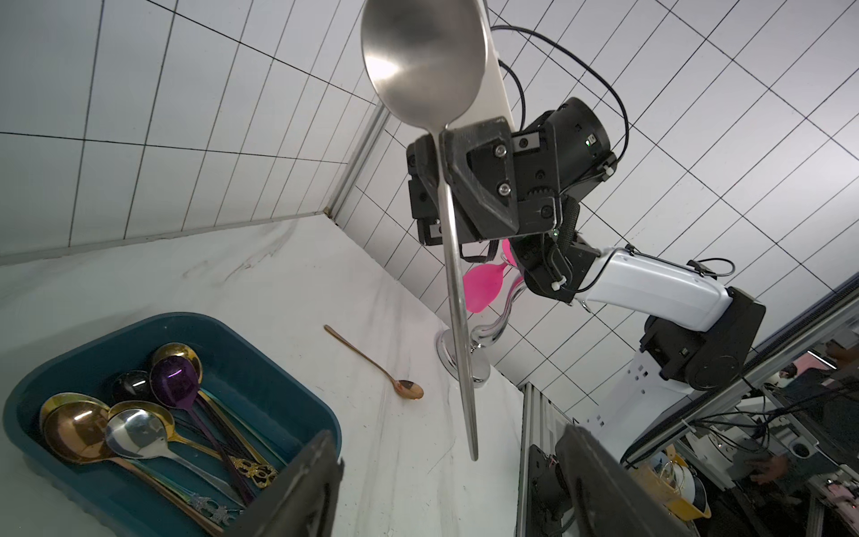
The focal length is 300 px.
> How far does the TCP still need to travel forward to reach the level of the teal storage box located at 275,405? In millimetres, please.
198 millimeters
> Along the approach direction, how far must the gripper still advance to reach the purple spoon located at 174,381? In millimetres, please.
171 millimeters
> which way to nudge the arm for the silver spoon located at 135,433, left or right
left
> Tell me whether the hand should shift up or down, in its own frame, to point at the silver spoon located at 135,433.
down
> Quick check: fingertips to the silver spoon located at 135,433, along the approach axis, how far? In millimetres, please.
118 millimeters
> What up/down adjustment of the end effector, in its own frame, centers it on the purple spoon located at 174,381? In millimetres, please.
153 millimeters down
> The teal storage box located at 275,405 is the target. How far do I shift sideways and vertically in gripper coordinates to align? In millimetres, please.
208 millimeters to the left, 220 millimeters down
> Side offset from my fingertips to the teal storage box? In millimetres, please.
208 millimeters to the left
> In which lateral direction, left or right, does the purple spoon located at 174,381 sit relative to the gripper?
left
